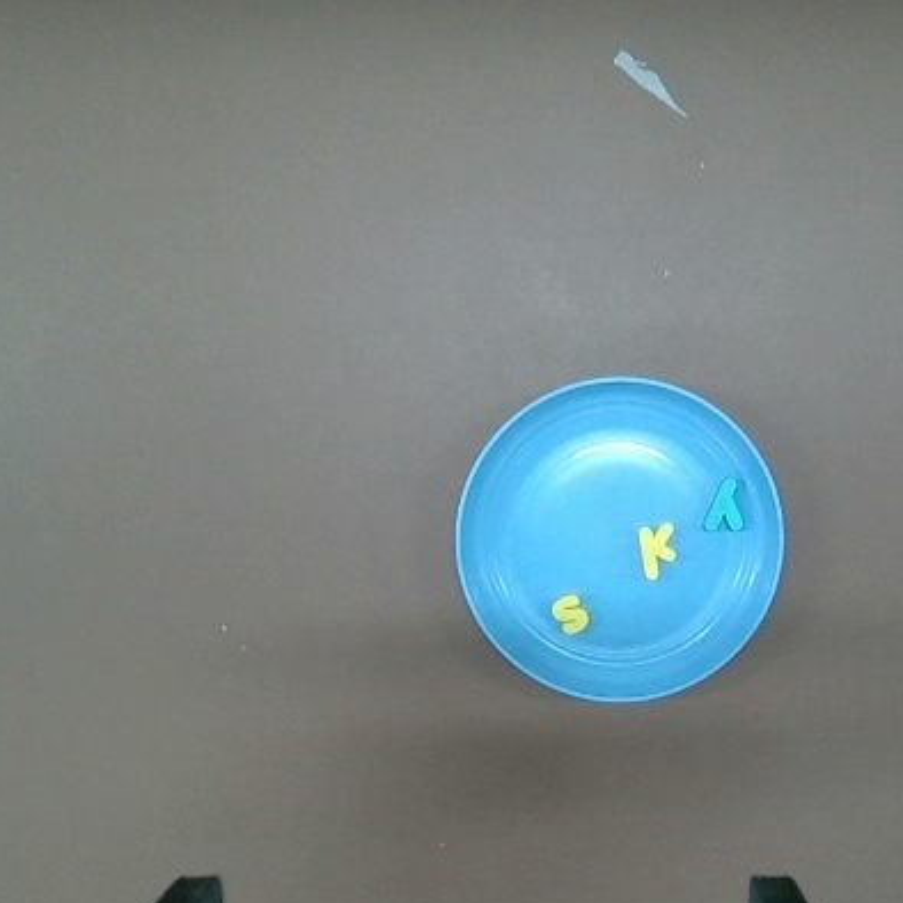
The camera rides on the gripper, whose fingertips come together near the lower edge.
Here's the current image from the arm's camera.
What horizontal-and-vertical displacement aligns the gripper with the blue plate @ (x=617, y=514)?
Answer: Right by 5 cm; up by 6 cm.
